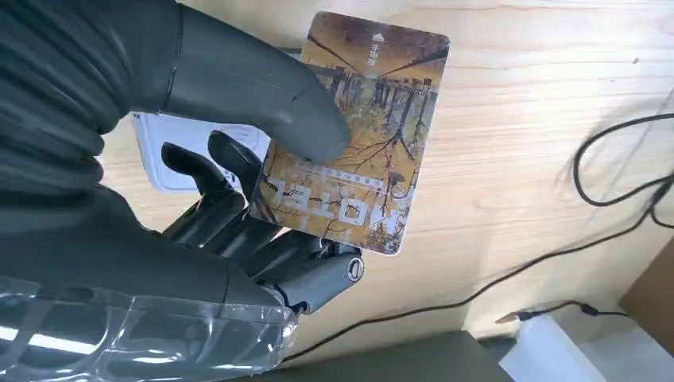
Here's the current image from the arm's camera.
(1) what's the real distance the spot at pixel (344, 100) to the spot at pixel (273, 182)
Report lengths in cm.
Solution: ~4 cm
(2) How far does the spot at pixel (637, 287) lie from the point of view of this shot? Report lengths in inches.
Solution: ~20 in
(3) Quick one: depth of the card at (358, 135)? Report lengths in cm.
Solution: ~12 cm
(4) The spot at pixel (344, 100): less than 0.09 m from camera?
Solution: nope
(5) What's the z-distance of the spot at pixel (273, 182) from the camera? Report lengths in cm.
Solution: ~13 cm
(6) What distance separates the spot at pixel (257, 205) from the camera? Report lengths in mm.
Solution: ~127 mm
